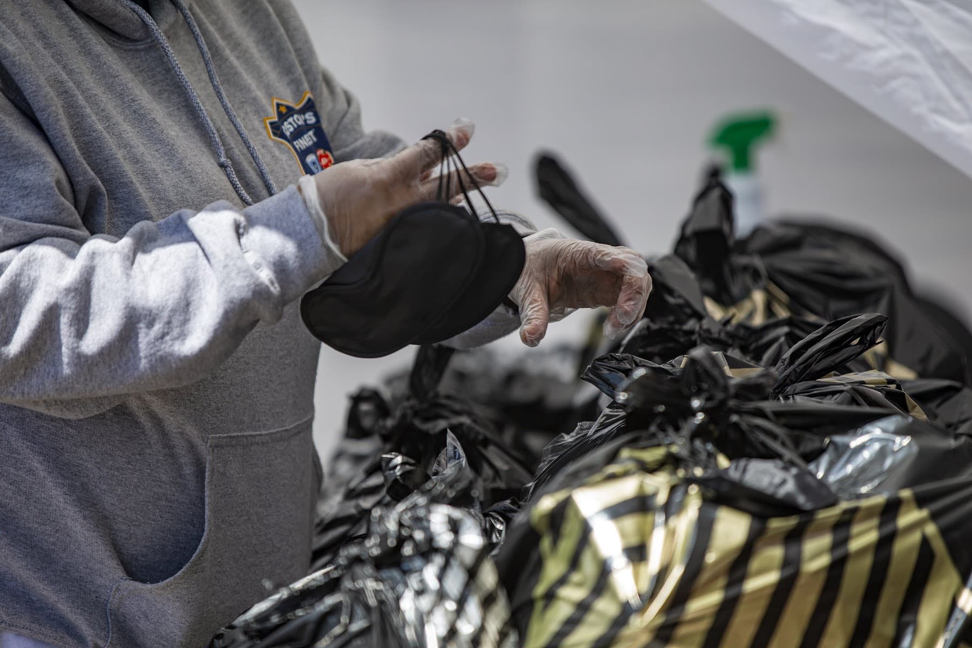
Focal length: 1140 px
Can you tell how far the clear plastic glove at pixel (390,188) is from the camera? 38.2 inches
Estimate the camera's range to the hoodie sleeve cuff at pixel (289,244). 37.0 inches
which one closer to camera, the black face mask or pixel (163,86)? the black face mask
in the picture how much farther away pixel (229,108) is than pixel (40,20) 6.6 inches
